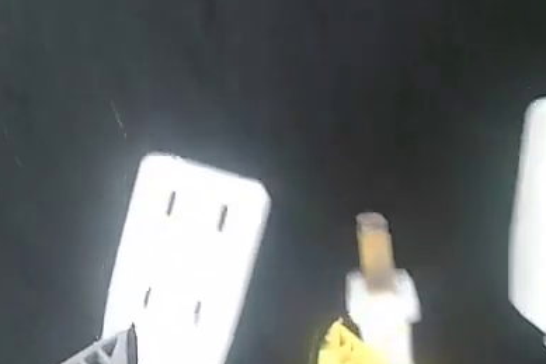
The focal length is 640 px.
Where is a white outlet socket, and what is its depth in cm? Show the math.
Location: (195, 219)
Endpoints: (115, 266), (243, 300)
Apparent span = sqrt((243 - 115)^2 + (300 - 266)^2) = 132 px
Real span: about 3.2 cm
Distance from the camera = focal length * real span / apparent span = 640 * 3.2 / 132 = 15.5 cm
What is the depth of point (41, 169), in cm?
15.7
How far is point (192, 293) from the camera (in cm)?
15.0
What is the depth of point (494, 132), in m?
0.137
